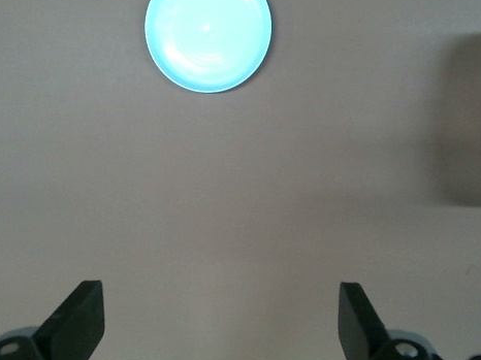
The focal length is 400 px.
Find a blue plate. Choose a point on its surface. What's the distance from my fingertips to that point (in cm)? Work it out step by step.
Where the fingertips would meet: at (220, 305), depth ≈ 16.4 cm
Blue plate: at (209, 21), depth ≈ 58.6 cm
Forward = object depth − fingertip depth = 58.6 − 16.4 = 42.2 cm
Right of the fingertips ≈ -4.4 cm
Down from the fingertips ≈ -25.7 cm
Distance = √(forward² + right² + down²) = √(42.2² + (-4.4)² + (-25.7)²) = 49.6 cm
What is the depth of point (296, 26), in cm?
58.5
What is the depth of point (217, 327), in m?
0.669
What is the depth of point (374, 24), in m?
0.577
